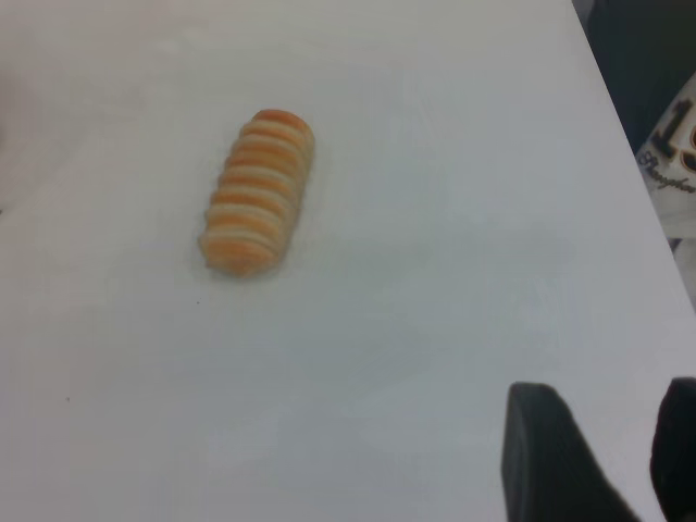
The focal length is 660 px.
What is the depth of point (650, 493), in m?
0.414
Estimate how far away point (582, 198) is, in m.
0.531
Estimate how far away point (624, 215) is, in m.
0.523
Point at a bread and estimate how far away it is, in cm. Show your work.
Pixel: (255, 201)
Endpoints: (219, 181), (299, 205)
Apparent size = √((299 − 219)² + (205 − 181)²) = 84 px
Actual size ≈ 6.2 cm
Distance = focal length × actual size / apparent size = 660 × 6.2 / 84 = 48.7 cm
